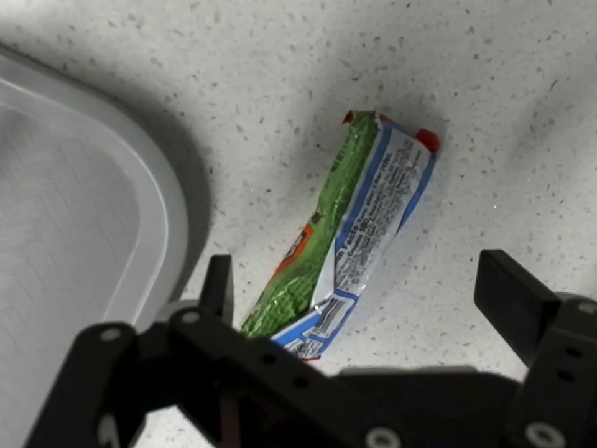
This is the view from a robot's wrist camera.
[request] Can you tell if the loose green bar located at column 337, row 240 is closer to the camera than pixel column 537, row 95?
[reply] yes
